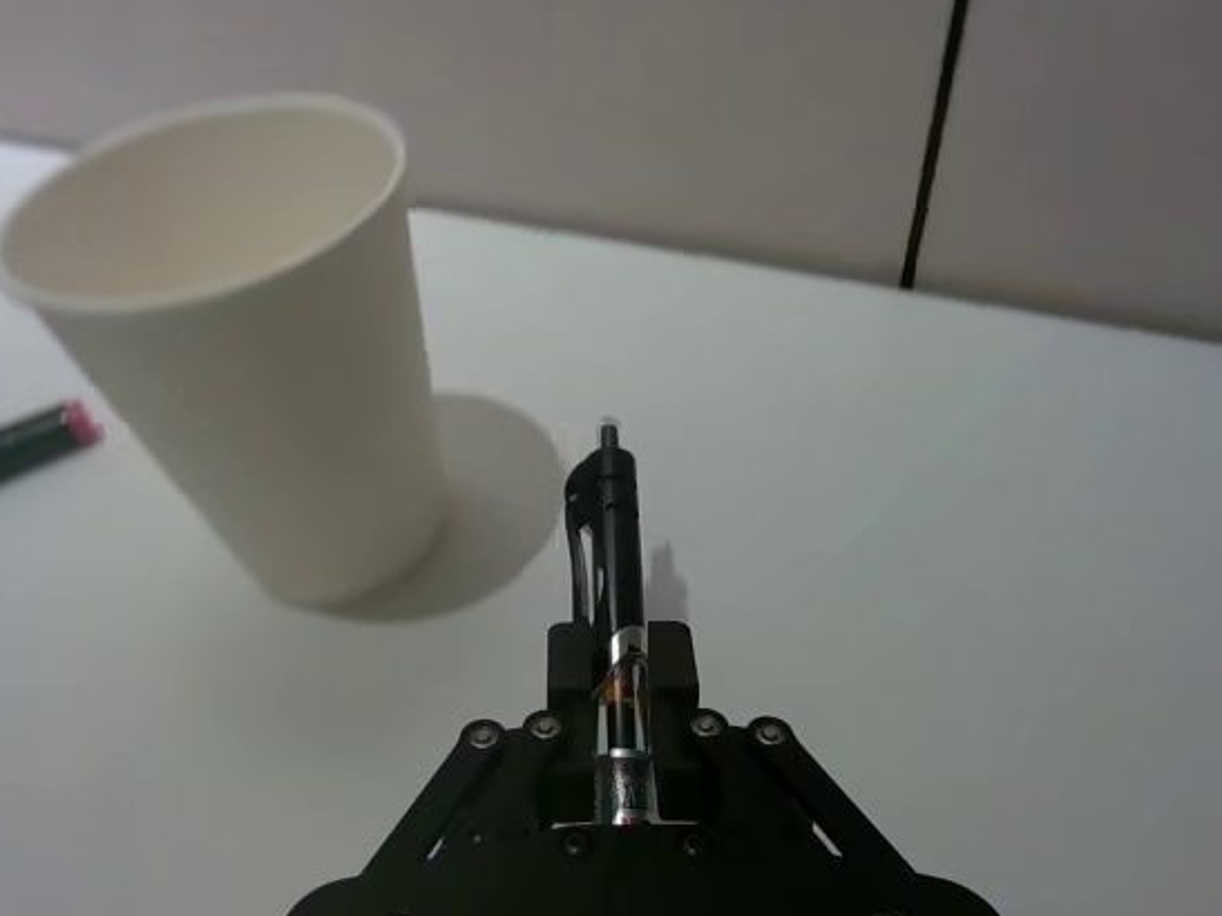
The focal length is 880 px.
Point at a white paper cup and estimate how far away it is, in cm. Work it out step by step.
Location: (213, 258)
Edges: (129, 128), (444, 488)
Apparent size = √((444 − 129)² + (488 − 128)²) = 478 px
True size ≈ 12.1 cm
Depth = focal length × true size / apparent size = 880 × 12.1 / 478 = 22.3 cm
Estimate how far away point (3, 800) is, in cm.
21.7
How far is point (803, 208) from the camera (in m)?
0.325
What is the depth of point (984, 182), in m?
0.290
